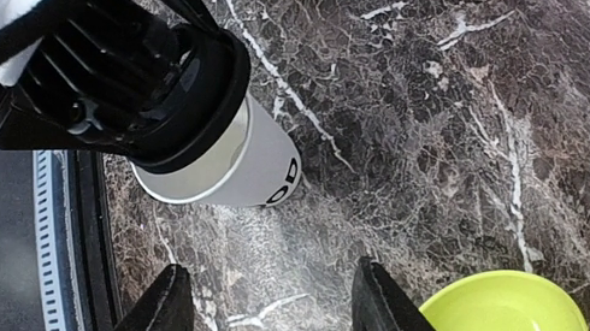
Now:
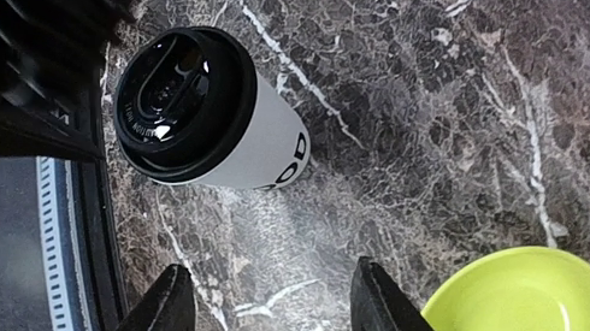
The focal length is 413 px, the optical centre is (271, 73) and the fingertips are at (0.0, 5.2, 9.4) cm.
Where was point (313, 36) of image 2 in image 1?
[310, 63]
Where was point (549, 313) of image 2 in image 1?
out of view
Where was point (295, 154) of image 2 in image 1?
[286, 178]
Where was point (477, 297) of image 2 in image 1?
[457, 314]
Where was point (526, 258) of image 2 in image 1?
[504, 280]
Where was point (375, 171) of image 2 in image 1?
[364, 194]
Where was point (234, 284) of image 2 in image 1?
[227, 296]
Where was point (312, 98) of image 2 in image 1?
[307, 122]
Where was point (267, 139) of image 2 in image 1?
[262, 159]
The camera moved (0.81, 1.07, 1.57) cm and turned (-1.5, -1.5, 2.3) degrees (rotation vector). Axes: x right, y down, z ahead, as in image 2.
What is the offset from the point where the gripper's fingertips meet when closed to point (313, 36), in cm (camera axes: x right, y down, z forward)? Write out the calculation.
In image 1: (310, 63)
Lens distortion: small
With the camera's turn undone = (310, 63) rotated by (1.5, 1.5, -2.3) degrees = (320, 50)
Shift in y = 50 - 36 = 14 px
Pixels from centre = 50 - 73 = -23 px
Depth = (focal length × move down - pixels from centre × move ahead) / shift = (413 × 1.07 - (-23) × 1.57) / 14 = (441.91 - (-36.11)) / 14 = 478.02 / 14 = 34.1 cm
Right of the camera = (x - centre x) × depth / focal length = (313 - 271) × 34.1 / 413 = 3.5 cm
Down from the camera = (y - centre y) × depth / focal length = (36 - 73) × 34.1 / 413 = -3.1 cm
Offset = (right, down, depth) - fingertips = (3.5, -3.1, 34.1) - (0.0, 5.2, 9.4) = (3.5, -8.3, 24.7) cm
Would the fingertips close on that exact spot? no
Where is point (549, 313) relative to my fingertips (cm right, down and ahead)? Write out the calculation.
In image 1: out of view, so can't triangulate
Depth by eye ≈ 16.9 cm
Right of the camera ≈ 15.7 cm
Down from the camera ≈ 13.5 cm
Offset = (right, down, depth) - fingertips = (15.7, 13.5, 16.9) - (0.0, 5.2, 9.4) = (15.7, 8.3, 7.5) cm
Would the fingertips close on that exact spot? no
